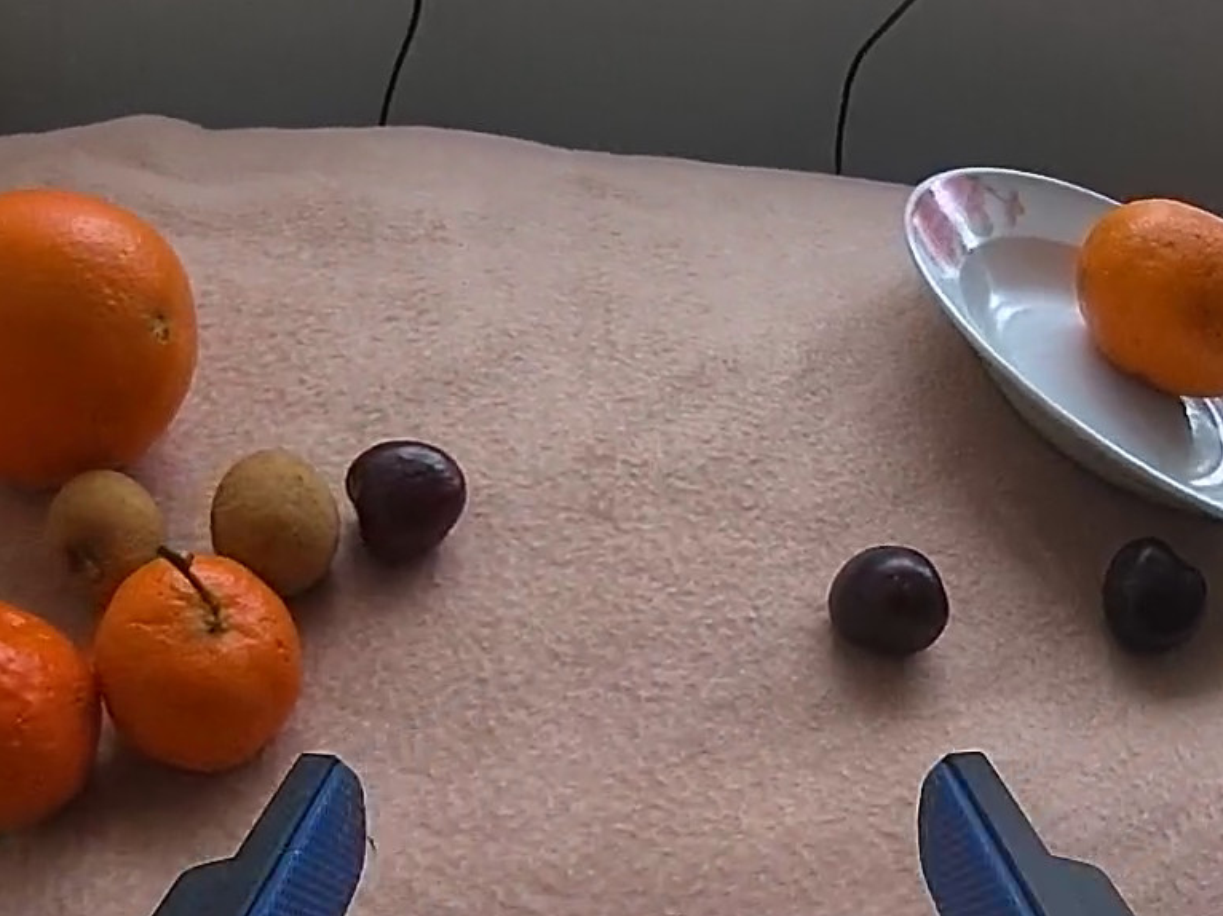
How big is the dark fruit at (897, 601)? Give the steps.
Real size ≈ 2.5 cm
Opposite edges: (834, 580), (948, 618)
Size in pixels = √((948 - 834)² + (618 - 580)²) = 120 px
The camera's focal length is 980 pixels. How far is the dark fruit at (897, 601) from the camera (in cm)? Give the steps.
Distance = focal length · real size / size in pixels = 980 · 2.5 / 120 = 20.4 cm
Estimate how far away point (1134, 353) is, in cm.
27.9
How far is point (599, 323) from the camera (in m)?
0.264
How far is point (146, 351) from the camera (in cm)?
17.3
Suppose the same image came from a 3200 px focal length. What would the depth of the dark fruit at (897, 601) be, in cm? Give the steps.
Distance = focal length · real size / size in pixels = 3200 · 2.5 / 120 = 66.7 cm
